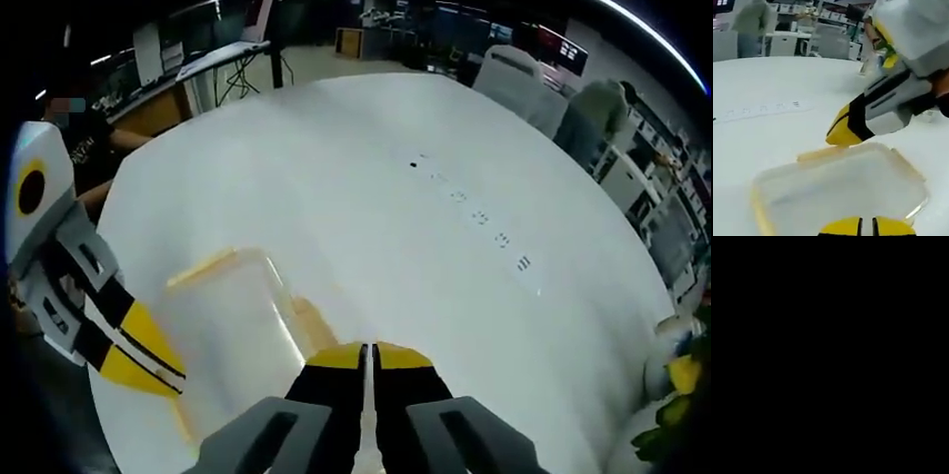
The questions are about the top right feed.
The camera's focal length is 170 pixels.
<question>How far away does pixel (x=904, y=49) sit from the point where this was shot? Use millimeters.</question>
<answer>109 millimeters</answer>
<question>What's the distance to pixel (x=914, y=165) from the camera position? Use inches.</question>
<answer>12 inches</answer>
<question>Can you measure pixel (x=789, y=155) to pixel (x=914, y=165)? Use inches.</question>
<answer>9 inches</answer>
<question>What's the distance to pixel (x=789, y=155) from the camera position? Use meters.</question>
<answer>0.27 meters</answer>
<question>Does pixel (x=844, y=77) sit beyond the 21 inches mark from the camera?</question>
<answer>yes</answer>
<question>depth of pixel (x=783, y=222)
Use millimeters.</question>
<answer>168 millimeters</answer>
